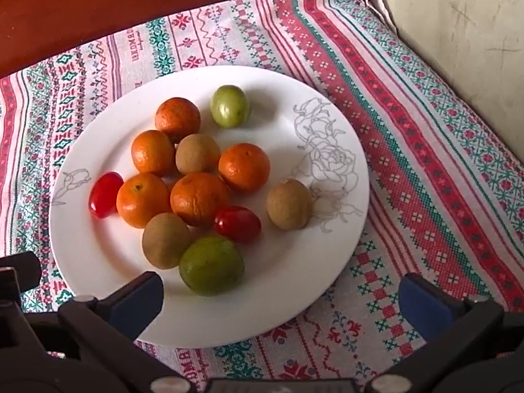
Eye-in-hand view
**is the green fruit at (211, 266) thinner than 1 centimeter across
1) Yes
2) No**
2) No

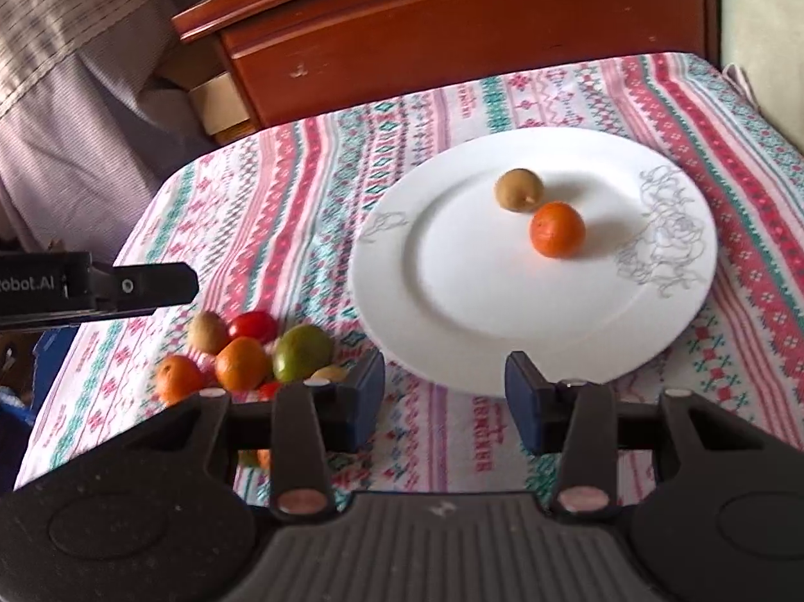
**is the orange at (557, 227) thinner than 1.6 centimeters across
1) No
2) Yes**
1) No

